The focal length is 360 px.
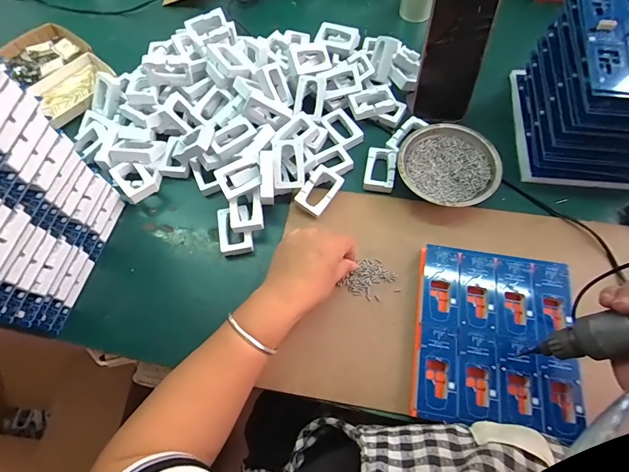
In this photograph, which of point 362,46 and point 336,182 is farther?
point 362,46

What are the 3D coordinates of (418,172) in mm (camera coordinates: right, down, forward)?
(138, -84, 480)

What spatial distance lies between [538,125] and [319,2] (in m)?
0.459

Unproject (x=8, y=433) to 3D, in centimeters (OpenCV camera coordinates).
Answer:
(-81.2, 52.6, 96.8)

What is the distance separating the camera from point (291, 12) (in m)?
0.670

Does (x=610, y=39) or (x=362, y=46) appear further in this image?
(x=362, y=46)

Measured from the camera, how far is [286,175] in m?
0.499

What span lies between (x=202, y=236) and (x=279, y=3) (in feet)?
1.572

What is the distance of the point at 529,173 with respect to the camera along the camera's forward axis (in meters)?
0.467

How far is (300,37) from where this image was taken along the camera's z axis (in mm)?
569

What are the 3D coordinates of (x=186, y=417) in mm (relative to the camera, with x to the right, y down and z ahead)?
(-107, 151, 304)

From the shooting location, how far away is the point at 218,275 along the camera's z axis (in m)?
0.466

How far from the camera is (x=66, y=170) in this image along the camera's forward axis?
1.296 feet

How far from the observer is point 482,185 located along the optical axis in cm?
45.7

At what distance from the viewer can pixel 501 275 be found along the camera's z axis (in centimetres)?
41.2

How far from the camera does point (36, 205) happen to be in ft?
1.203

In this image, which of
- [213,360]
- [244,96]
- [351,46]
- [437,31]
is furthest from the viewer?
[437,31]

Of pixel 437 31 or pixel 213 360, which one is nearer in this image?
pixel 213 360

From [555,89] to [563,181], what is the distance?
0.114 metres

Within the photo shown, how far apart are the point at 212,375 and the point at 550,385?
33.2 centimetres

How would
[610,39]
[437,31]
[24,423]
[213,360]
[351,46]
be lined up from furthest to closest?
[24,423]
[437,31]
[351,46]
[610,39]
[213,360]

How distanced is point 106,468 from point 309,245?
9.78 inches

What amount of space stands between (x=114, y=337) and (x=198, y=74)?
386 mm
